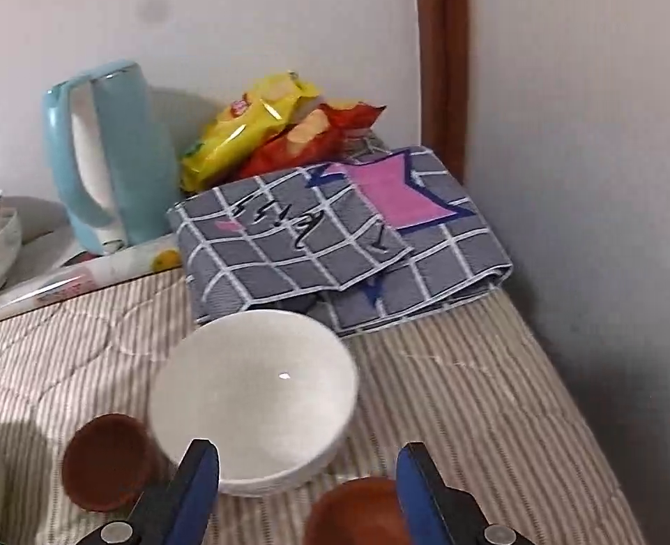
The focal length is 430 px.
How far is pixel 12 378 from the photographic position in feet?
1.05

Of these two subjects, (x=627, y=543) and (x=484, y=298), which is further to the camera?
(x=484, y=298)

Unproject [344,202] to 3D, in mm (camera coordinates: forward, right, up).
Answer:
(387, 9, 64)

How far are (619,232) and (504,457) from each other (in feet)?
0.80

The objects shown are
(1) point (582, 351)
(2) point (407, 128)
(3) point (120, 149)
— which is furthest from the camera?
(2) point (407, 128)

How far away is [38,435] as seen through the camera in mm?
272

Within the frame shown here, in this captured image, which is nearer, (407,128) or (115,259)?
(115,259)

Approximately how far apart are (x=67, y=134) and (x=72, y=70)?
210 mm

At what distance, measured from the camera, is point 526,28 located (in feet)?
1.26

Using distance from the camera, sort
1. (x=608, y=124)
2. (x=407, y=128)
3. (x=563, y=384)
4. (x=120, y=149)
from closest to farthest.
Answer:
(x=563, y=384) → (x=608, y=124) → (x=120, y=149) → (x=407, y=128)

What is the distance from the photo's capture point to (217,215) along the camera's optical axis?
0.38 metres

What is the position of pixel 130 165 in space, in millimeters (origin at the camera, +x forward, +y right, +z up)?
(400, -207, 117)

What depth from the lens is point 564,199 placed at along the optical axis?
0.42 metres

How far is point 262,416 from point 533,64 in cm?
44.2

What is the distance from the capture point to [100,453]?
244 millimetres

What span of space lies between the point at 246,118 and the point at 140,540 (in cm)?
45.9

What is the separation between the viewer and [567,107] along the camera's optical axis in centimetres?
36.7

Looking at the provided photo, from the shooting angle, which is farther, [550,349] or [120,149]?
[550,349]

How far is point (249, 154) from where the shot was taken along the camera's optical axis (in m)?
0.47

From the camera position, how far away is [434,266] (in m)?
0.35

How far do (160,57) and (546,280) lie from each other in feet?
1.81

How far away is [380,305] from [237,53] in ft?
1.26

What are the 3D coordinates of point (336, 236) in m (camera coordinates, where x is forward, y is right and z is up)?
(0.377, 0.001, 0.031)
